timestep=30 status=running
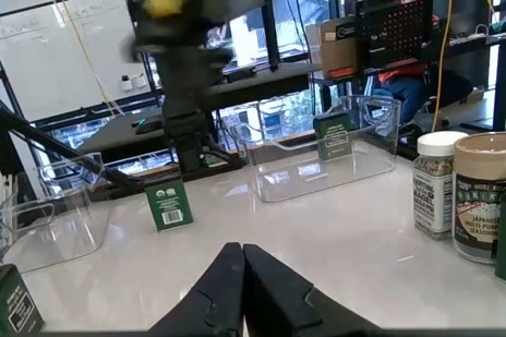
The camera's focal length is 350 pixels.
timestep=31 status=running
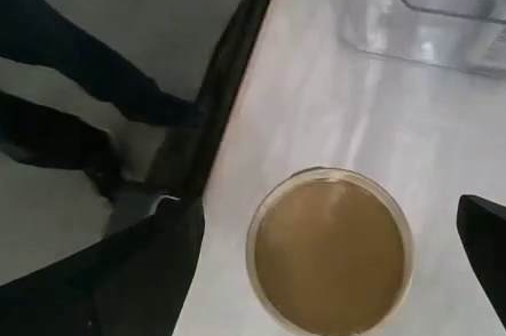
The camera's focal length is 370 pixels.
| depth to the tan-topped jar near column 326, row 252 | 5 inches |
